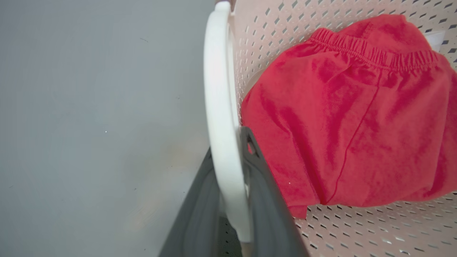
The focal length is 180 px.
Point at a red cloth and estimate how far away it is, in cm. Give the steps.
Location: (350, 104)
Edges: (339, 32), (365, 206)
Apparent span = √((365 − 339)² + (206 − 32)²) = 176 px
Actual span ≈ 17.9 cm
Distance = focal length × actual span ÷ apparent span = 180 × 17.9 ÷ 176 = 18.3 cm
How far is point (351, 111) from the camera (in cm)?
16.8
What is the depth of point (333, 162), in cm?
16.4
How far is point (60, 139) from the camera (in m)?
0.34
